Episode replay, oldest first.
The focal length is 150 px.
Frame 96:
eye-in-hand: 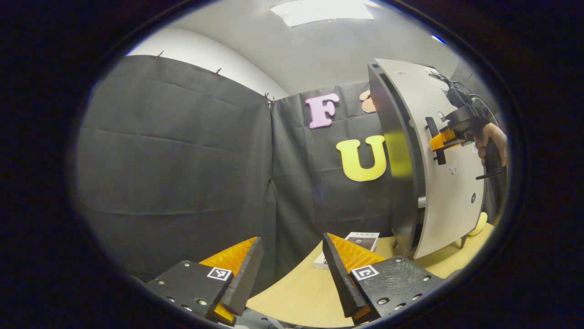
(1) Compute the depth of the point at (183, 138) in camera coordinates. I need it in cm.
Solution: 56.1cm.
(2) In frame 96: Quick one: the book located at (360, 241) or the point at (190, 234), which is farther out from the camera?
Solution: The book located at (360, 241).
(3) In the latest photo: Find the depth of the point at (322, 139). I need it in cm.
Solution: 103.9cm.
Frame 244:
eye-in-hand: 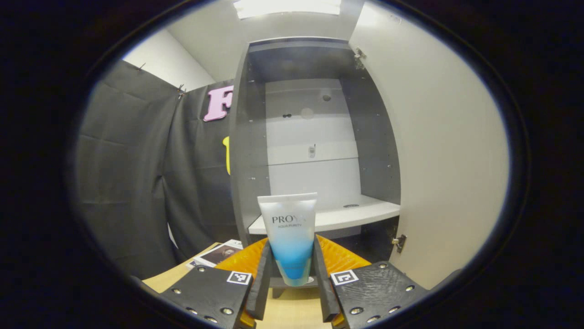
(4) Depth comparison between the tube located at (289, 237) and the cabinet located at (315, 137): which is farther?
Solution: The cabinet.
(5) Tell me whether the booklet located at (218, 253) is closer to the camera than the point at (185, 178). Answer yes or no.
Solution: Yes.
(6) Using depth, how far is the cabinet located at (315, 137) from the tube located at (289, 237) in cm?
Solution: 51.4cm.
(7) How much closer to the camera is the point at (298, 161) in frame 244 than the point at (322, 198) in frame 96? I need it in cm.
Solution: 40.0cm.
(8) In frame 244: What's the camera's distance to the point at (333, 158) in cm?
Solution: 55.9cm.
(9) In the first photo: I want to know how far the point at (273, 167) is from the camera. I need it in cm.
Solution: 111.3cm.
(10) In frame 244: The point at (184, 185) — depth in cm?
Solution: 76.9cm.
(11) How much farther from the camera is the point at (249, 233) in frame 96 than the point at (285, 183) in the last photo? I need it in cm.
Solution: 23.3cm.
